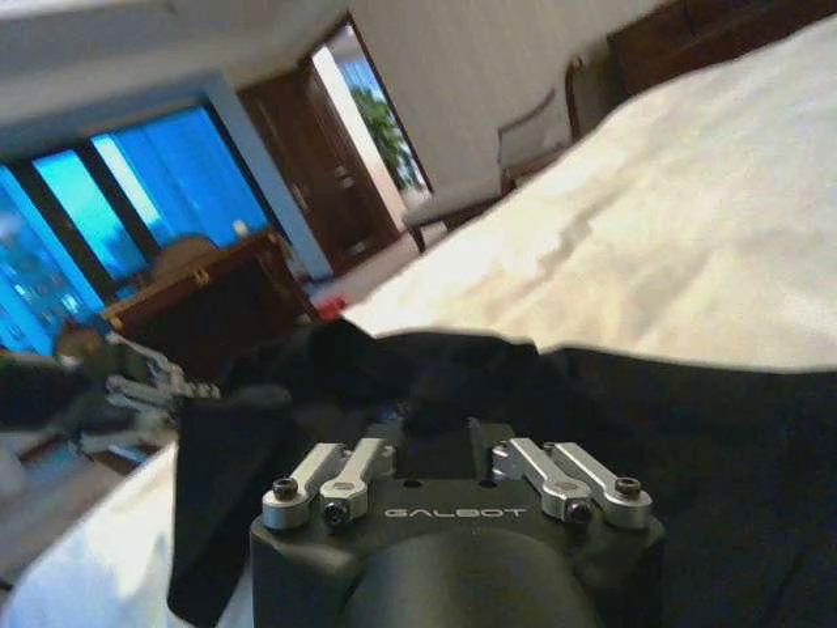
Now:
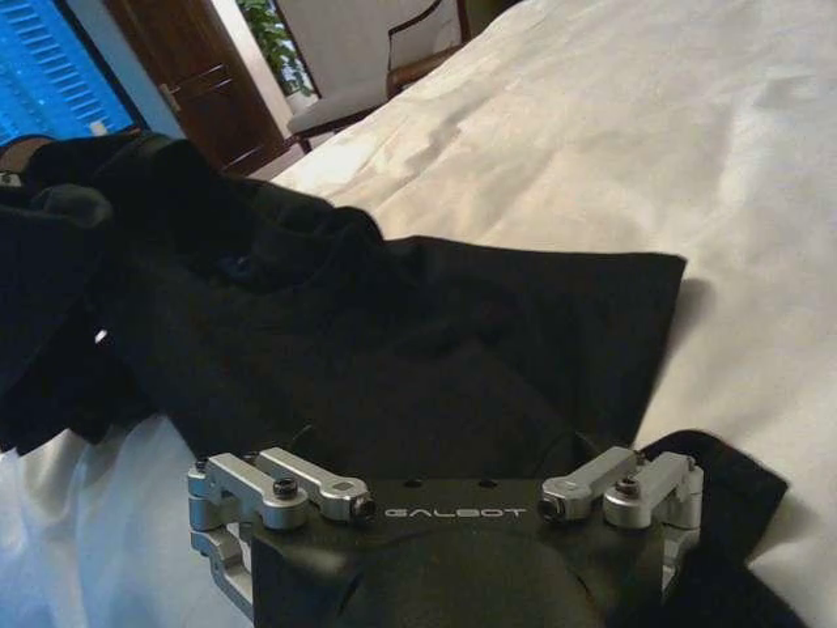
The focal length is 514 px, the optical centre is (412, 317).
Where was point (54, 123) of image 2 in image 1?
[206, 225]
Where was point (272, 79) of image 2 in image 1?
[389, 178]
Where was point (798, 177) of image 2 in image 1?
out of view
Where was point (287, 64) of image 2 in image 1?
[402, 164]
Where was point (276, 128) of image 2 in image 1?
[391, 222]
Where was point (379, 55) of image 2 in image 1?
[489, 153]
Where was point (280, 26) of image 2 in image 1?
[398, 132]
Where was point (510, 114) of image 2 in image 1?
[647, 211]
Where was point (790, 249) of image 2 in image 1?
out of view
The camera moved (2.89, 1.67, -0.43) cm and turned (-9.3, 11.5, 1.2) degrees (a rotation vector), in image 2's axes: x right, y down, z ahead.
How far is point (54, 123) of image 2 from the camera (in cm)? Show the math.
In image 1: (206, 225)
Lens distortion: small
With the camera's turn undone = (206, 225) rotated by (9.3, -11.5, -1.2) degrees = (57, 125)
Disparity in x = 57 - 54 = 3 px, too small to triangulate
Estimated depth: about 437.4 cm
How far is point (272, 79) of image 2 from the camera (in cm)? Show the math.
In image 1: (389, 178)
Lens distortion: small
With the camera's turn undone = (389, 178) rotated by (9.3, -11.5, -1.2) degrees = (274, 79)
Disparity in x = 274 - 272 = 2 px, too small to triangulate
Estimated depth: about 504.5 cm
